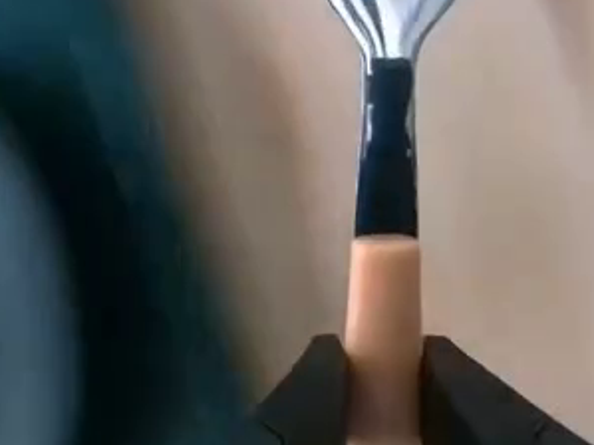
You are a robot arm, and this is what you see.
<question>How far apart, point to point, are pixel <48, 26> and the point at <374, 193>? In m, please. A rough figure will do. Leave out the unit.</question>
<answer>0.17</answer>
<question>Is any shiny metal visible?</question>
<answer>Yes, there is shiny metal at the top of the photo.</answer>
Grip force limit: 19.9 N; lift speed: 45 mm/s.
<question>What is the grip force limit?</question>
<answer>19.9 N</answer>
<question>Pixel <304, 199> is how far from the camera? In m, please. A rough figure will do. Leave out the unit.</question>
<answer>0.22</answer>
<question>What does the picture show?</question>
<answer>A close view of a utensil-like object with a shiny metal end, a black section and a peach-coloured section, above a pale tan surface with a blurry dark teal object on the left.</answer>
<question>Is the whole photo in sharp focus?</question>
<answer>No, much of it is blurry, especially the left side and the background.</answer>
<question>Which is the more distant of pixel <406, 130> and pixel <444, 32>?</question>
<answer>pixel <444, 32></answer>
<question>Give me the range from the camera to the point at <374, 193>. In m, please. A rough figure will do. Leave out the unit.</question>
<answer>0.11</answer>
